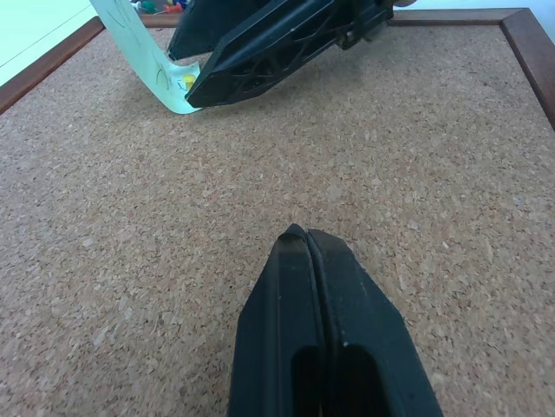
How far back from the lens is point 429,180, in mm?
Approximately 123 mm.
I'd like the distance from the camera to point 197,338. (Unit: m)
Maybe 0.093 m.
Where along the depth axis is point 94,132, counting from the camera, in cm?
16.0 cm from the camera.
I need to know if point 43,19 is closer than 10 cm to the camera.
No.
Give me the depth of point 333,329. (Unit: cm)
Roughly 6.1 cm.
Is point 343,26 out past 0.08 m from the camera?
Yes.
